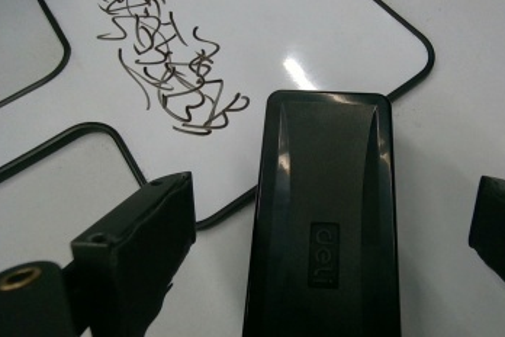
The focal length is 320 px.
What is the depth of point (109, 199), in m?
0.145
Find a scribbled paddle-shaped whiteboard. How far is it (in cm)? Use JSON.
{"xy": [186, 54], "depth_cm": 17.2}
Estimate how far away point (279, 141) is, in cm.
11.9
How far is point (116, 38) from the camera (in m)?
0.180
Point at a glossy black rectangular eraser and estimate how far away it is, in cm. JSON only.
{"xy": [322, 288], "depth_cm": 9.9}
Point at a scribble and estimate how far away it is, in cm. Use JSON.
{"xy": [166, 76], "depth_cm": 16.7}
